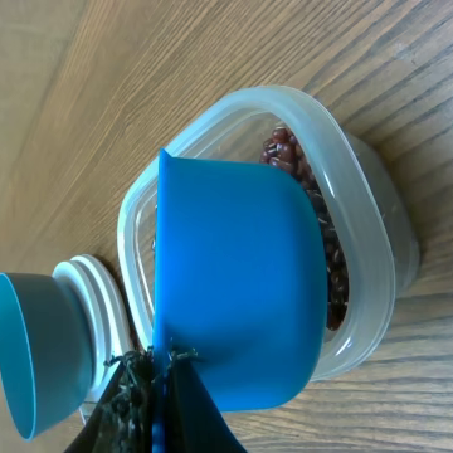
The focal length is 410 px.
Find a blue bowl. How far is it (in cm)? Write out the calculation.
Position in the image: (42, 337)
Endpoints: (35, 274), (52, 426)
Size in the image = √((52 - 35)² + (426 - 274)²) = 153 px
True size ≈ 14.2 cm
Distance = focal length · true size / size in the image = 410 · 14.2 / 153 = 38.1 cm
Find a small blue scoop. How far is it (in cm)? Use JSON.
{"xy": [240, 263], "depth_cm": 10.5}
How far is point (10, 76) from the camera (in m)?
0.539
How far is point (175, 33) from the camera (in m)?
0.314
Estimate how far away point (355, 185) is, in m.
0.129
